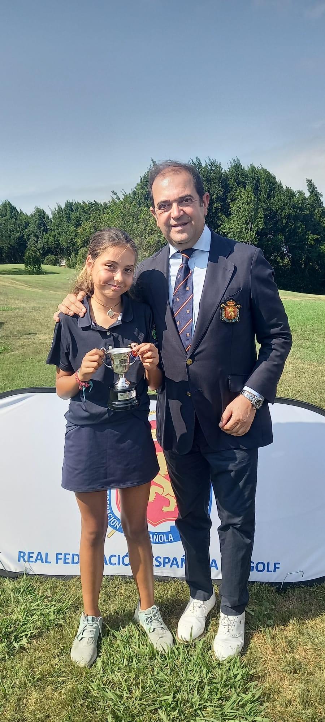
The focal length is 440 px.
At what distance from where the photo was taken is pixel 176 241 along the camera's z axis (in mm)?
2100

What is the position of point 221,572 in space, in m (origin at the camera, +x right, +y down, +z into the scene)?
(0.33, 1.18, 2.47)

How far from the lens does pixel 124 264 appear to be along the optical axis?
6.59ft

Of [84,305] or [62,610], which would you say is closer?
[84,305]

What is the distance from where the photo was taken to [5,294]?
49.9ft

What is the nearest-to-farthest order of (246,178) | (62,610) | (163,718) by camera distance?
(163,718), (62,610), (246,178)

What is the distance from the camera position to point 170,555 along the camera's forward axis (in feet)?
9.36

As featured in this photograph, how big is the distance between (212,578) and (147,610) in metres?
0.65

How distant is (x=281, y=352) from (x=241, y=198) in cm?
4259

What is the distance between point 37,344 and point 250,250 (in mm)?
7624

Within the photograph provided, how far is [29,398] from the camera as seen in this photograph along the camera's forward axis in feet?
9.93

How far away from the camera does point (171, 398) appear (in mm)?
2209

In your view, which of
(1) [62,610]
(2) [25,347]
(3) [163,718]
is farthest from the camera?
(2) [25,347]

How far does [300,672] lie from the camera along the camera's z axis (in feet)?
7.23

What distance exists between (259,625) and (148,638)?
0.65 m

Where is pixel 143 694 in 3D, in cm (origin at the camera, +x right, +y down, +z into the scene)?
(-9, 153, 204)

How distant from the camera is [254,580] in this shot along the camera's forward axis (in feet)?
9.29

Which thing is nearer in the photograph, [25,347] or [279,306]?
[279,306]

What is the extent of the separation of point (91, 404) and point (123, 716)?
1.37m

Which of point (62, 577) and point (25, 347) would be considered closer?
point (62, 577)

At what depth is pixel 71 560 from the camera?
2.85 metres

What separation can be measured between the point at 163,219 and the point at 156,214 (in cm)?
8

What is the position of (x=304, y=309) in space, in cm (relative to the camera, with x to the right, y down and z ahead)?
(492, -180, 1540)
